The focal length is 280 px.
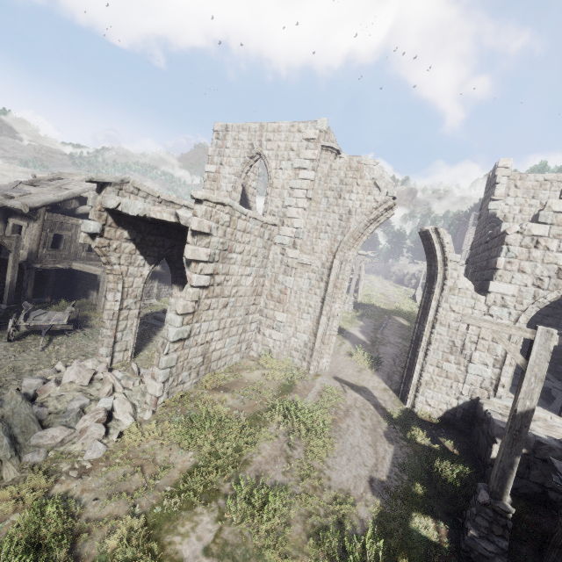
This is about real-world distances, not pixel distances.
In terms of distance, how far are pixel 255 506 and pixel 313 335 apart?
713 cm

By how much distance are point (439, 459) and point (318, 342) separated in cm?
557

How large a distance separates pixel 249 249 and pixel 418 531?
30.6ft

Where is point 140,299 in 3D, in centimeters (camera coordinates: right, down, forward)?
(-542, 73, 1080)

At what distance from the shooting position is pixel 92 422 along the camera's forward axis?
22.7 ft

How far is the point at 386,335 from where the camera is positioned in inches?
738

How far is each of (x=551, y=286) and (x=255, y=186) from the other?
14912mm

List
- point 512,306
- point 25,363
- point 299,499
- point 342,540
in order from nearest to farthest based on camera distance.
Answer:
point 342,540, point 299,499, point 512,306, point 25,363

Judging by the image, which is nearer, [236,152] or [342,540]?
[342,540]

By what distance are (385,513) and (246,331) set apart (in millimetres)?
7754

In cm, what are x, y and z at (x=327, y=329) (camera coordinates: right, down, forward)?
(199, 206, 1190)

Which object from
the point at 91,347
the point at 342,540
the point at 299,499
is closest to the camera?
the point at 342,540

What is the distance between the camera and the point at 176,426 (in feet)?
25.0

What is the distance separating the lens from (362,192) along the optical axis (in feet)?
37.8

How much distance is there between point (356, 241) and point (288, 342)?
5.29 m

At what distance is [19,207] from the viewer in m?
14.6

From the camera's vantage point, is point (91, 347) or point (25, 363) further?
point (91, 347)

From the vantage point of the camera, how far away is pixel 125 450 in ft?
22.6

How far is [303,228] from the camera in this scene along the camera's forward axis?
12156mm

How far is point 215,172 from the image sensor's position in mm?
14203

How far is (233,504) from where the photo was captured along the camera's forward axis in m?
5.63

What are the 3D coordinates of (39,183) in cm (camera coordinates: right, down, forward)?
(-1591, -646, 1855)
